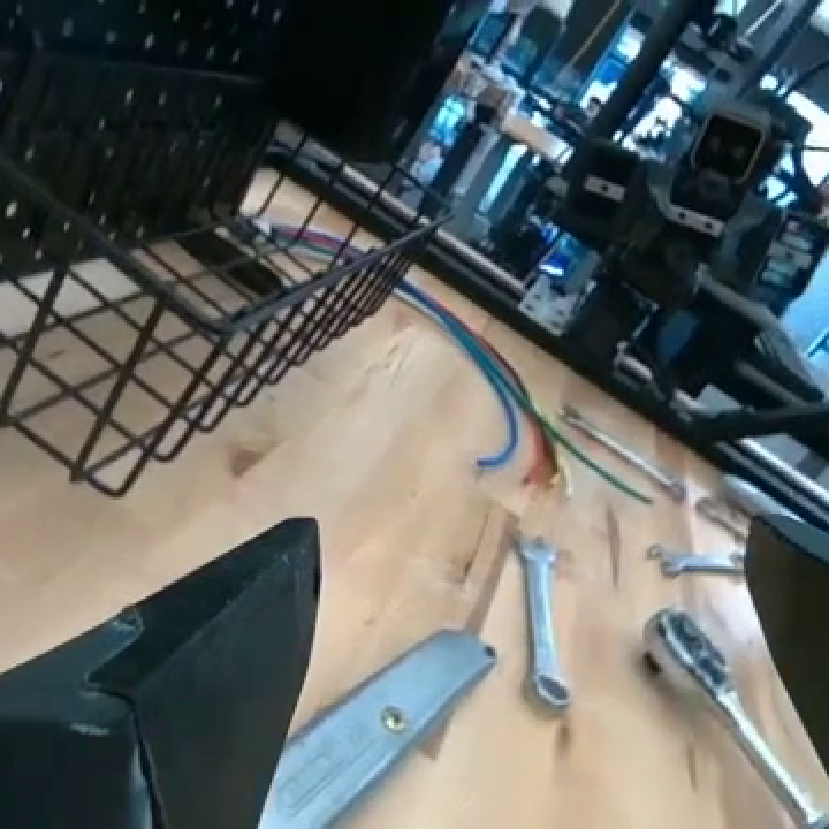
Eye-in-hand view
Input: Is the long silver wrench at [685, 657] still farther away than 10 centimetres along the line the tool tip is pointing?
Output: yep
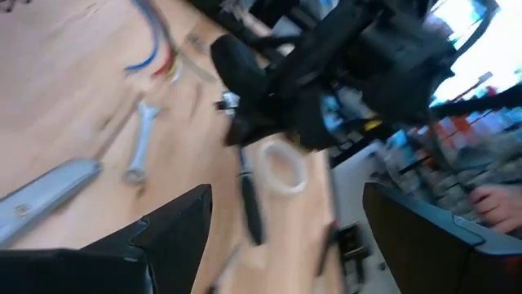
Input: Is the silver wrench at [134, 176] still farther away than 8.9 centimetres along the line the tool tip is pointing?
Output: yep
